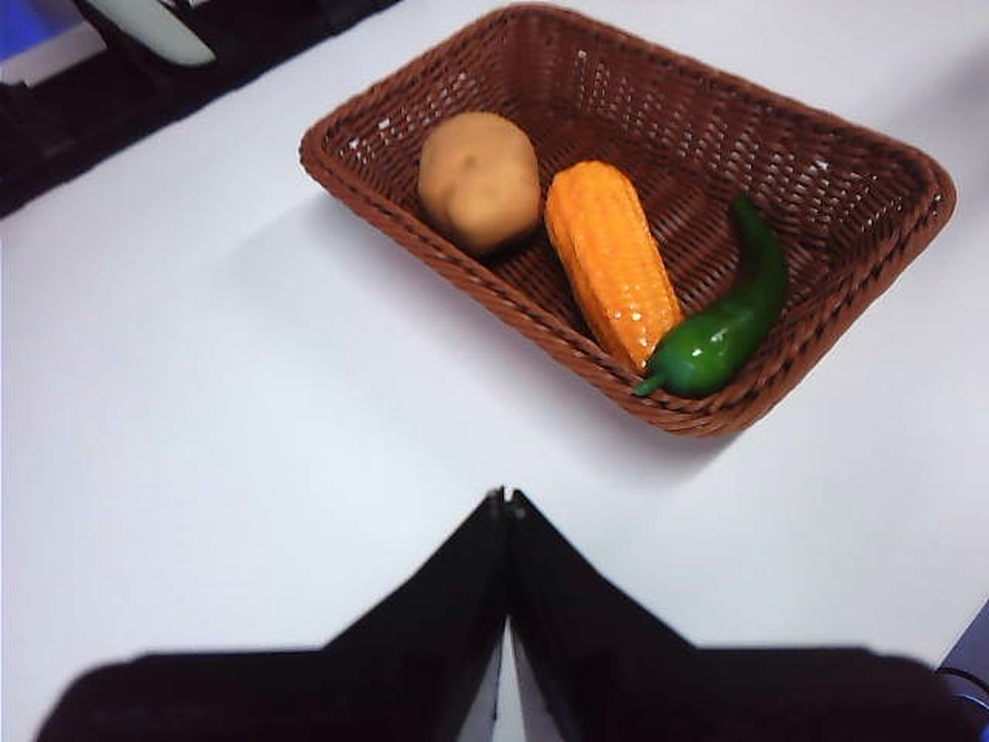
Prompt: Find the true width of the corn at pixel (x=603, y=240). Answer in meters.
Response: Looks like 0.044m.

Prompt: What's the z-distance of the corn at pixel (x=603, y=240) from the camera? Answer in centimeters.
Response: About 33.2cm from the camera.

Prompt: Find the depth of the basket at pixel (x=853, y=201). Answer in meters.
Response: Estimated at 0.357m.

